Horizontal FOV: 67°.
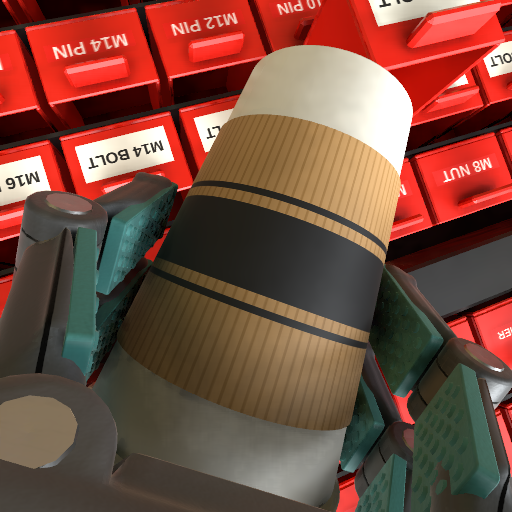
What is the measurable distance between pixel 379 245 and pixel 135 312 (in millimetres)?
65

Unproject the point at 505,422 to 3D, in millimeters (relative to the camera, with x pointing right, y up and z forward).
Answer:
(192, -128, 296)

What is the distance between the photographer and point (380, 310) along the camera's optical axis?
4.79 inches

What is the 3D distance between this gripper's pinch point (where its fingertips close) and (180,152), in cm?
17.3

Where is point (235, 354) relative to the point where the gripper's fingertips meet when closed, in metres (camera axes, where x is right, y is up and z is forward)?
(-0.004, -0.005, -0.047)

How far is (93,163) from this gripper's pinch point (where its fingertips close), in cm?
18.5

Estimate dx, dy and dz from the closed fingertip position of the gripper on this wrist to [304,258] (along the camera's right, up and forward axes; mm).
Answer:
(12, 15, -42)

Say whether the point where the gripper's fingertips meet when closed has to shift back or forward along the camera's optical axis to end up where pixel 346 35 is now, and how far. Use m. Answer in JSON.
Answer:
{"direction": "forward", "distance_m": 0.068}

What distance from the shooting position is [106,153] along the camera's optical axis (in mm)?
259

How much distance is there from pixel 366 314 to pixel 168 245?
0.179 feet

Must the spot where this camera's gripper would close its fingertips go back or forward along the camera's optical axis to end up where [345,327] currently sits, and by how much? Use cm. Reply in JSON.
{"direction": "back", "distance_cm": 3.8}

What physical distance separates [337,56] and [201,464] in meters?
0.10

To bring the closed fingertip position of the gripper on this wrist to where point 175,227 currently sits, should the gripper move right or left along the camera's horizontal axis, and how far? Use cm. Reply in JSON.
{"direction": "left", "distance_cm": 2.1}

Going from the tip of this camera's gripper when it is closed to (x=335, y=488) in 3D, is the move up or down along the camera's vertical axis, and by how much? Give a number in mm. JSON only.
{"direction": "down", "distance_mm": 48}

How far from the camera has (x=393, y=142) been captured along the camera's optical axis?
102 mm

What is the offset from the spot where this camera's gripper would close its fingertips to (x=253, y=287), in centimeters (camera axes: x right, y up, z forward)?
(0.0, 0.9, -4.4)

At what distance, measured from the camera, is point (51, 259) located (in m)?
0.07

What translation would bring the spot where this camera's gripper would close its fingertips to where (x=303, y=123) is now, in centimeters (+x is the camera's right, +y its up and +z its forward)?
(1.2, 4.7, -3.6)

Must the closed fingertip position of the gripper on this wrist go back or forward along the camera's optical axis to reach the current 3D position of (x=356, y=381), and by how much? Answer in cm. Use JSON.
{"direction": "back", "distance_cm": 3.0}

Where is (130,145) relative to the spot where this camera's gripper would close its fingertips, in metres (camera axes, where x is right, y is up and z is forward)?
(-0.085, 0.091, 0.134)
